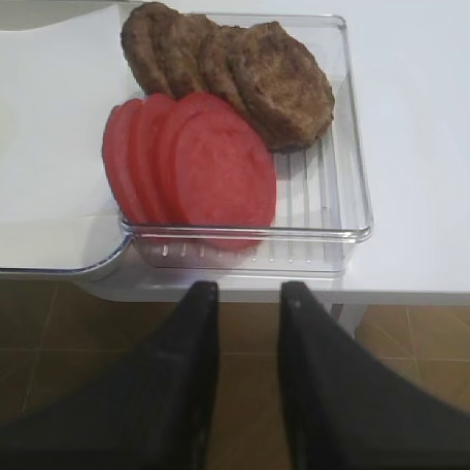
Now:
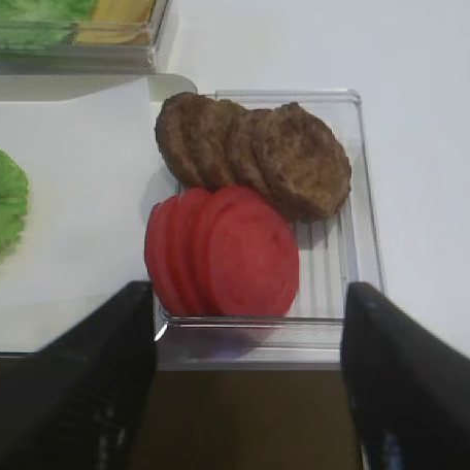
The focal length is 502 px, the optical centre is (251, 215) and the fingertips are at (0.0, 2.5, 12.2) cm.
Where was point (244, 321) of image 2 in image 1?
[214, 233]
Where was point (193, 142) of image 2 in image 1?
[163, 52]
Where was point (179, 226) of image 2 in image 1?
[142, 130]
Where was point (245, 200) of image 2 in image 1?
[218, 111]
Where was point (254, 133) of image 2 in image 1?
[230, 47]
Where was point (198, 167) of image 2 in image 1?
[168, 78]
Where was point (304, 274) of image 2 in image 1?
[282, 203]
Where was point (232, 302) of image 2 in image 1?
[201, 214]
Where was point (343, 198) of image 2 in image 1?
[325, 125]
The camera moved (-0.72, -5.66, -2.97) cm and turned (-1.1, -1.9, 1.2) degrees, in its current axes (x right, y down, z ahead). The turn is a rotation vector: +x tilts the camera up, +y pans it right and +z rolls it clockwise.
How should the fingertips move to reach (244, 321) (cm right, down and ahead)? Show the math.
Match in image 1: (214, 233)
Lens distortion: small
Corrected for the turn = (214, 233) rotated by (1.1, 1.9, -1.2) degrees = (231, 224)
Parallax in y = 224 - 321 = -97 px
Pixels from centre = 224 - 215 = 9 px
Depth = (focal length × move down - pixels from centre × move ahead) / parallax = (502 × (-5.66) - 9 × (-2.97)) / (-97) = (-2841.32 - (-26.73)) / (-97) = -2814.59 / (-97) = 29.0 cm
Right of the camera = (x - centre x) × depth / focal length = (244 - 251) × 29.0 / 502 = -0.4 cm
Down from the camera = (y - centre y) × depth / focal length = (321 - 215) × 29.0 / 502 = 6.1 cm
Offset = (right, down, depth) - fingertips = (-0.4, 6.1, 29.0) - (0.0, 2.5, 12.2) = (-0.4, 3.6, 16.8) cm
Between the fingers? no
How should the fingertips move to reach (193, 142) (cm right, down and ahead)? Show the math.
Match in image 1: (163, 52)
Lens distortion: small
Corrected for the turn = (163, 52) rotated by (1.1, 1.9, -1.2) degrees = (176, 44)
Parallax in y = 44 - 142 = -98 px
Pixels from centre = 44 - 215 = -171 px
Depth = (focal length × move down - pixels from centre × move ahead) / parallax = (502 × (-5.66) - (-171) × (-2.97)) / (-98) = (-2841.32 - 507.87) / (-98) = -3349.19 / (-98) = 34.2 cm
Right of the camera = (x - centre x) × depth / focal length = (193 - 251) × 34.2 / 502 = -4.0 cm
Down from the camera = (y - centre y) × depth / focal length = (142 - 215) × 34.2 / 502 = -5.0 cm
Offset = (right, down, depth) - fingertips = (-4.0, -5.0, 34.2) - (0.0, 2.5, 12.2) = (-4.0, -7.5, 22.0) cm
Between the fingers? no
